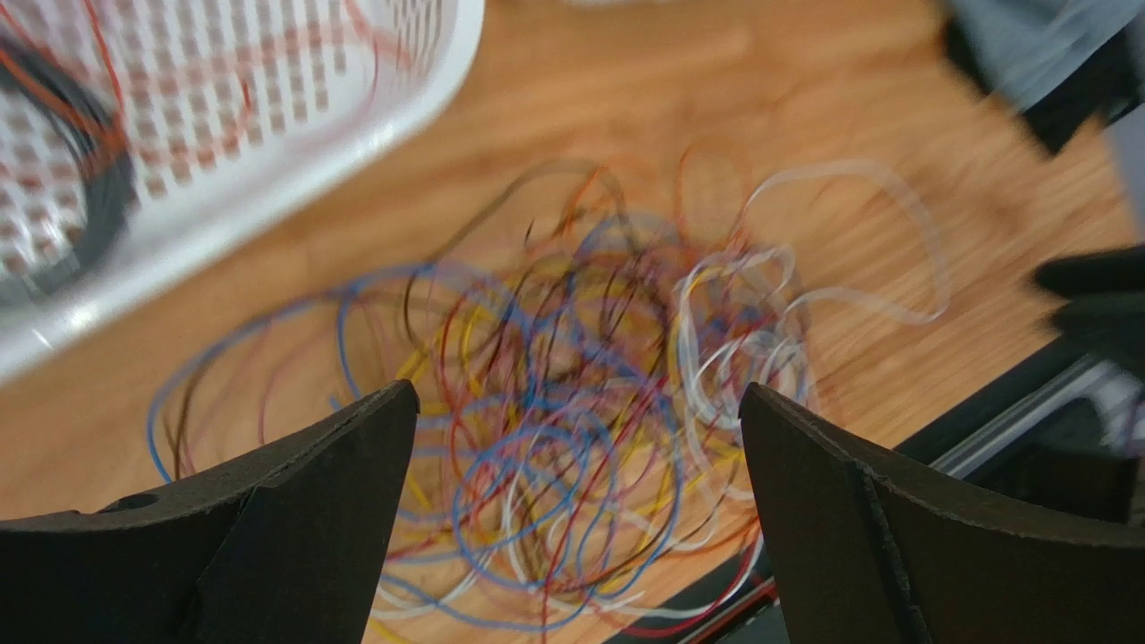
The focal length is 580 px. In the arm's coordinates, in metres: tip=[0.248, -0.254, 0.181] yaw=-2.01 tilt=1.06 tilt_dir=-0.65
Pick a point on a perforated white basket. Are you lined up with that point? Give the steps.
Perforated white basket: pixel (280, 88)
Going straight down, the gripper lands at: (469, 406)
Offset right in the picture ~ -0.097 m
Offset up in the picture ~ 0.149 m
Picture right, in the arm's axes = (cos(yaw), sin(yaw)) = (cos(-2.01), sin(-2.01)) = (-0.425, -0.905)
Picture up, in the arm's axes = (-sin(yaw), cos(yaw)) = (0.905, -0.425)
Move = offset right * picture right + offset up * picture up = -0.097 * (-0.425, -0.905) + 0.149 * (0.905, -0.425) = (0.176, 0.024) m
Goal = tip + move = (0.248, -0.254) + (0.176, 0.024) = (0.424, -0.230) m
Distance to move = sqrt(0.176**2 + 0.024**2) = 0.178 m
Lined up (within 0.02 m)? 0.178 >= 0.02, so no
